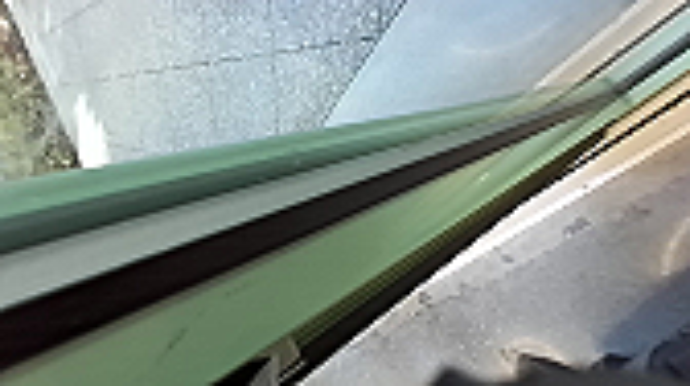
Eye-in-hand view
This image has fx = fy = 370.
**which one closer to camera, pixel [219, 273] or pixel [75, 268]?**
pixel [75, 268]

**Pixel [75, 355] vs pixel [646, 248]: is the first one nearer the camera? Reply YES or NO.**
YES

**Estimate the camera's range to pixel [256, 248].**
151 millimetres

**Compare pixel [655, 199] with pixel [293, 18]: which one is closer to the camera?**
pixel [655, 199]

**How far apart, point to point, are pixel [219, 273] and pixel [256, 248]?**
17 millimetres

